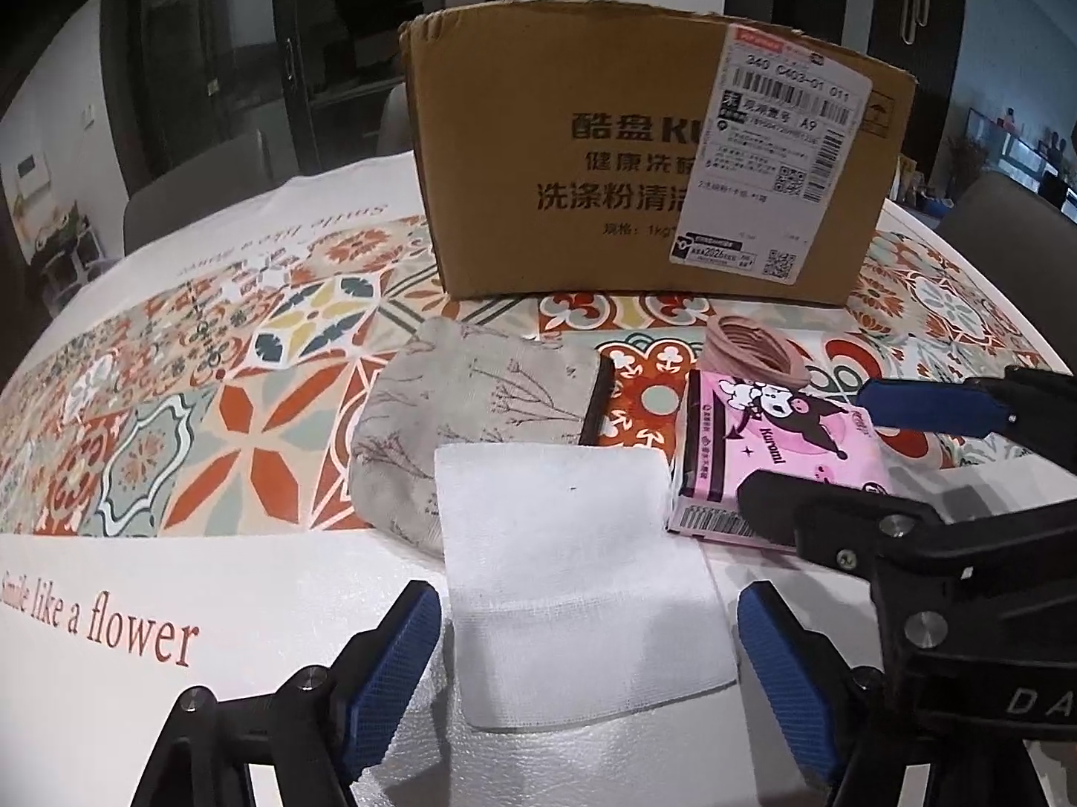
If you stood behind the camera looking the way it points, which hand would be on the side of the patterned tile runner at pixel <223, 378>: left or right? Left
If x increases rightward in the image, is the image x of the patterned tile runner at pixel <223, 378> minus the image x of the grey printed fabric pouch at pixel <483, 422> positive or negative? Negative
